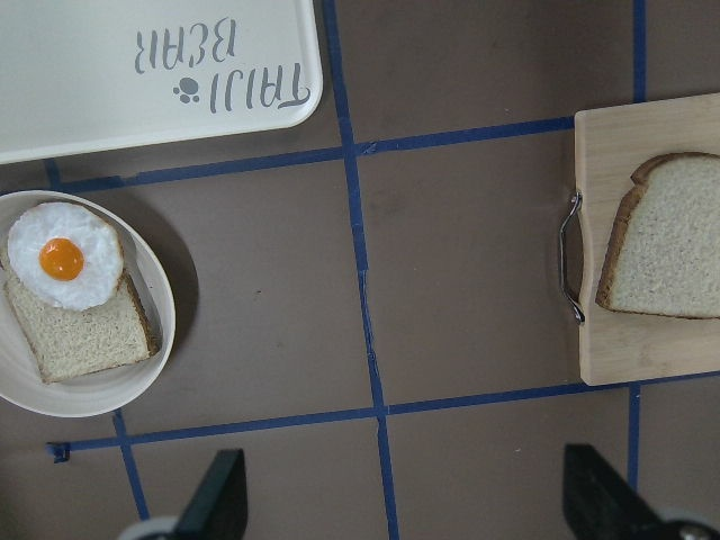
Is the plate near x=102, y=388 still farther away than 38 cm along the line the tool tip is pointing?
No
teleop check: sideways distance from claw to the plate near x=102, y=388? Report lengths in cm. Positive means right.
-24
